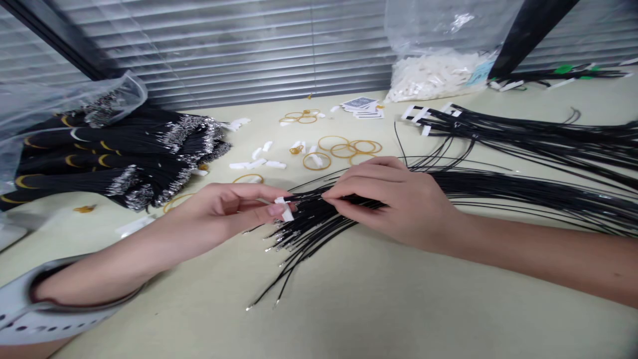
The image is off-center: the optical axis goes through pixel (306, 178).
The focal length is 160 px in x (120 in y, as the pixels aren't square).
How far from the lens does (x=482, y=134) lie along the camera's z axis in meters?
0.233

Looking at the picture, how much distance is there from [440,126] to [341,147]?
0.168 metres

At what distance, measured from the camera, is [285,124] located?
1.100 feet

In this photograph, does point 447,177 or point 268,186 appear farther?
point 447,177

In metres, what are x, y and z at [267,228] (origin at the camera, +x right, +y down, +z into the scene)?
(-0.040, 0.068, 0.161)

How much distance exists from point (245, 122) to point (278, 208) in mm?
315

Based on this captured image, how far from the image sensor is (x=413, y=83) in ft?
1.102

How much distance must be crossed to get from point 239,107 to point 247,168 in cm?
32.1

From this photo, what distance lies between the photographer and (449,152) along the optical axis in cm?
22.3

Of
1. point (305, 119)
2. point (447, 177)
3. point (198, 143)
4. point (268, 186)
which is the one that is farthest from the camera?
point (305, 119)

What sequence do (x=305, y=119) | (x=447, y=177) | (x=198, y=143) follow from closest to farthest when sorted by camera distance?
(x=447, y=177)
(x=198, y=143)
(x=305, y=119)

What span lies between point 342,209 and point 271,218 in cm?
6.2

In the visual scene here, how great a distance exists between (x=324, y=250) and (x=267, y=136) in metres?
0.269

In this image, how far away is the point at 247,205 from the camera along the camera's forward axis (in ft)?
0.532

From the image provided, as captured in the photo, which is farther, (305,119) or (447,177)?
(305,119)

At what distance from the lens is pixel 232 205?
6.06 inches

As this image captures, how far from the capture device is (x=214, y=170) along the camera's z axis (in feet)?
0.795

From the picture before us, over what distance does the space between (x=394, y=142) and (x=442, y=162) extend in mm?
77

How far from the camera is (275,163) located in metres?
0.235

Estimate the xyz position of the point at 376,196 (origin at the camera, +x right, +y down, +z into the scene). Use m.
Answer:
(0.047, 0.016, 0.106)

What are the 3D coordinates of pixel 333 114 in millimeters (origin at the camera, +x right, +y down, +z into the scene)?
(59, -185, 344)

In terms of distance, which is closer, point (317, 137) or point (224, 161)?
point (224, 161)

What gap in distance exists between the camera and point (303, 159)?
0.239 meters
